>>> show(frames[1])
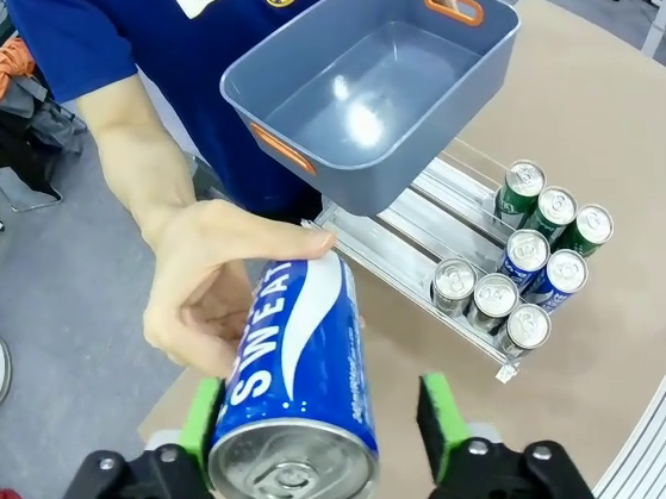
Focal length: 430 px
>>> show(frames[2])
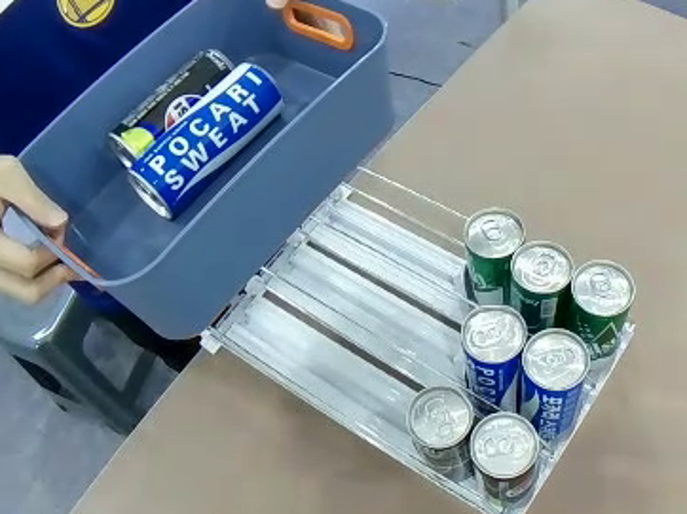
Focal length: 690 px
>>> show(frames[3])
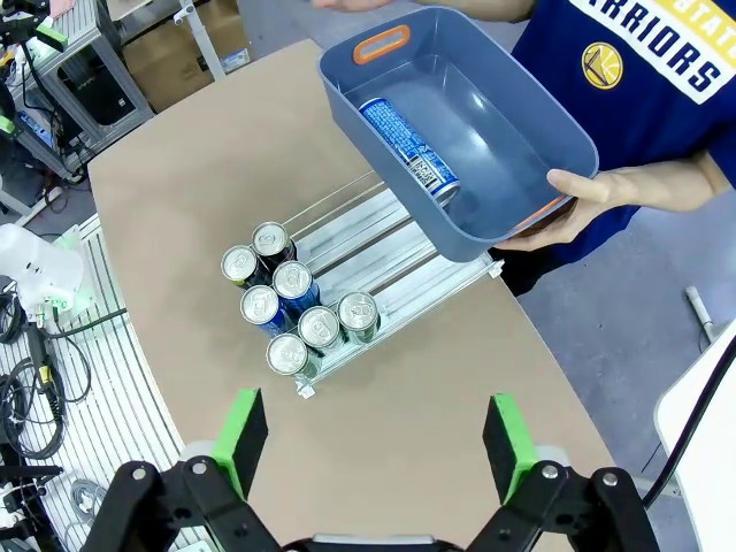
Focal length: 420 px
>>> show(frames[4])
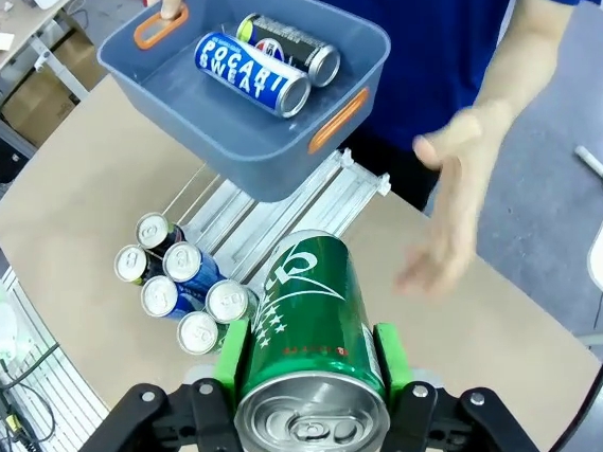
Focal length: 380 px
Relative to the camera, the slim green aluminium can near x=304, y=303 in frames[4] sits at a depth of 13.4 centimetres.
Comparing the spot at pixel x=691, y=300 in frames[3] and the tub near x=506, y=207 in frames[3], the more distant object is the spot at pixel x=691, y=300 in frames[3].
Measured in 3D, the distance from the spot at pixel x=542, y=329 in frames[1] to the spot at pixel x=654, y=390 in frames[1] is 27.0 centimetres.
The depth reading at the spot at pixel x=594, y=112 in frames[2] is 79.5 centimetres.
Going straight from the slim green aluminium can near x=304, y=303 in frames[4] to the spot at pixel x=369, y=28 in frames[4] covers 30.8 centimetres.
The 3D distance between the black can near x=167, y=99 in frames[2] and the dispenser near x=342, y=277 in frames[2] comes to 28.7 centimetres.
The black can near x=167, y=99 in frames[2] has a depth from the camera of 53.6 centimetres.
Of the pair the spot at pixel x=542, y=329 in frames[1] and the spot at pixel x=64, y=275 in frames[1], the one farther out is the spot at pixel x=64, y=275 in frames[1].
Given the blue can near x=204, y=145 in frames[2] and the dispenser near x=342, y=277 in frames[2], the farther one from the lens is the dispenser.
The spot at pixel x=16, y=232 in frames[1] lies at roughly 202.0 centimetres from the camera.
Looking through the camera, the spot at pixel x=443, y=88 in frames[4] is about 51.1 centimetres away.
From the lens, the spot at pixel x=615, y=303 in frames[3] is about 156.8 centimetres away.
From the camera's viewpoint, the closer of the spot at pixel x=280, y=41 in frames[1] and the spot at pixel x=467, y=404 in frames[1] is the spot at pixel x=280, y=41 in frames[1].
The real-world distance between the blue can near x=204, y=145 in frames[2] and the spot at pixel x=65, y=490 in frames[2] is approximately 146.0 centimetres.
